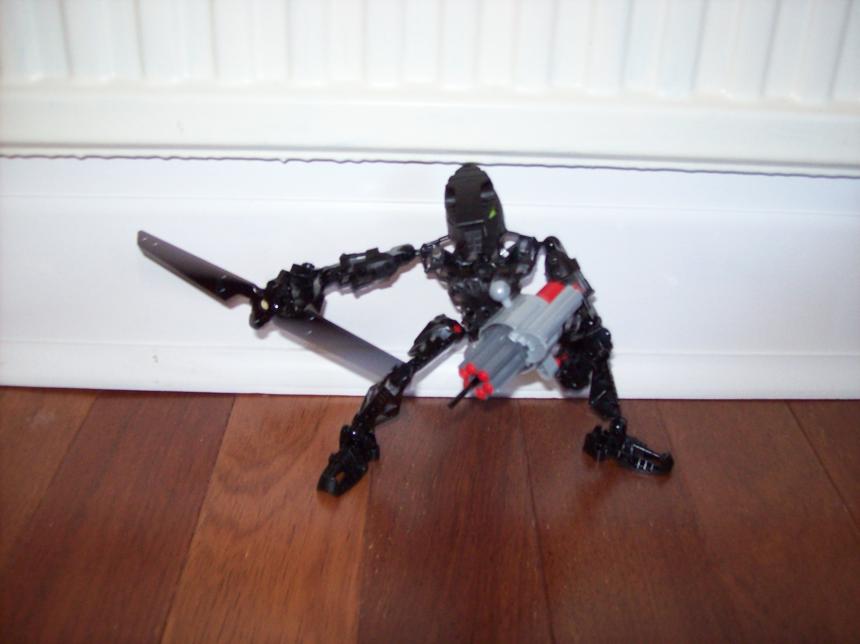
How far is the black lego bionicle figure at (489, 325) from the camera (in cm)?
47.2
